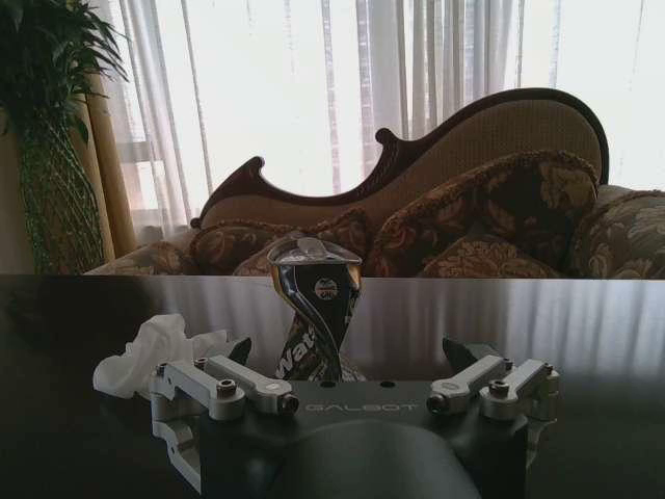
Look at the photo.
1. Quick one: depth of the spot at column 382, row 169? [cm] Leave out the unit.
164
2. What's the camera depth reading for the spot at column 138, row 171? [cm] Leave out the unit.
257
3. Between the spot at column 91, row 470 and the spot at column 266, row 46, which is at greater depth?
spot at column 266, row 46
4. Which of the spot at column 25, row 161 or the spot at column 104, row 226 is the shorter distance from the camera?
spot at column 25, row 161
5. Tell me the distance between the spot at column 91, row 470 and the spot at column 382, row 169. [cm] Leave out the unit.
154
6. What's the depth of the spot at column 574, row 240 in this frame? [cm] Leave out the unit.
125
